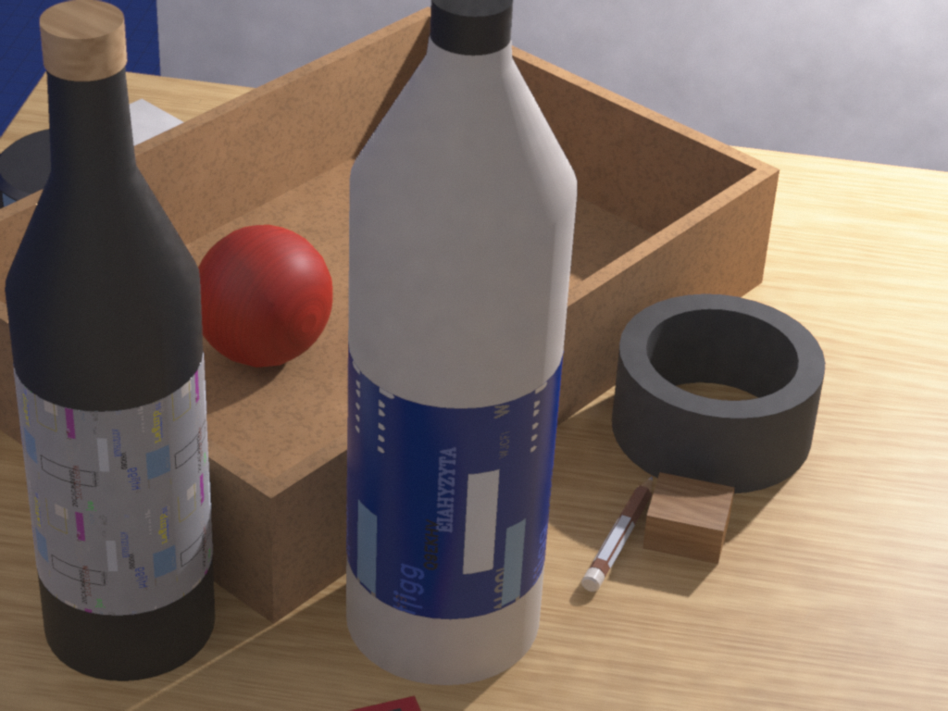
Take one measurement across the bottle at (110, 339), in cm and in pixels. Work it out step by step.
Physical span: about 7.4 cm
Edges: (11, 346), (202, 334)
Span in pixels = sqrt((202 - 11)^2 + (346 - 334)^2) = 191 px
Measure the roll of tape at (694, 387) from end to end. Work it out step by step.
Physical span: about 10.0 cm
Edges: (617, 373), (817, 410)
Span in pixels = sqrt((817 - 617)^2 + (410 - 373)^2) = 203 px
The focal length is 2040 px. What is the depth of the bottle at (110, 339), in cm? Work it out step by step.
Distance from the camera = focal length * physical span / span in pixels = 2040 * 7.4 / 191 = 79.0 cm
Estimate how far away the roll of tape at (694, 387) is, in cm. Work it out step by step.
Distance from the camera = focal length * physical span / span in pixels = 2040 * 10.0 / 203 = 100.5 cm
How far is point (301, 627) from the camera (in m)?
0.919
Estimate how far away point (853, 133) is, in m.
1.545
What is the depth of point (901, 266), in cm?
117.2
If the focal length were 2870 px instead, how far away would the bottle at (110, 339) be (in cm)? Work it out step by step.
Distance from the camera = focal length * physical span / span in pixels = 2870 * 7.4 / 191 = 111.2 cm
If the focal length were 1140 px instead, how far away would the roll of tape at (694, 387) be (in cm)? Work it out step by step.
Distance from the camera = focal length * physical span / span in pixels = 1140 * 10.0 / 203 = 56.2 cm
